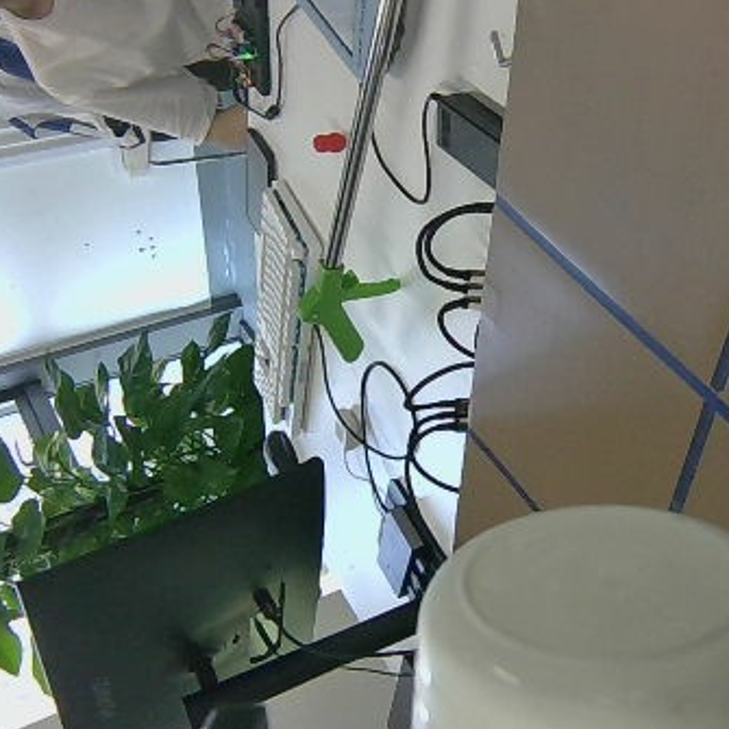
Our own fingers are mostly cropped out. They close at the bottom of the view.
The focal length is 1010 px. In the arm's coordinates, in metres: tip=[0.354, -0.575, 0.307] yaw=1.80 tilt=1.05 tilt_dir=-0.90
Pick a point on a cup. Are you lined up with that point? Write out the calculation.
Cup: pixel (595, 686)
Where the gripper would land, going straight down: (572, 723)
Gap right in the picture ≈ 0.014 m
Gap up in the picture ≈ 0.024 m
Picture right, in the arm's axes = (cos(yaw), sin(yaw)) = (cos(1.80), sin(1.80)) = (-0.227, 0.974)
Picture up, in the arm's axes = (-sin(yaw), cos(yaw)) = (-0.974, -0.227)
Move = gap right · picture right + gap up · picture up = 0.014 · (-0.227, 0.974) + 0.024 · (-0.974, -0.227) = (-0.027, 0.008) m
Target = tip + move = (0.354, -0.575) + (-0.027, 0.008) = (0.327, -0.567) m
Length of the move = √((-0.027)² + 0.008²) = 0.028 m
Lined up (within 0.02 m)? 0.028 ≥ 0.02, so no
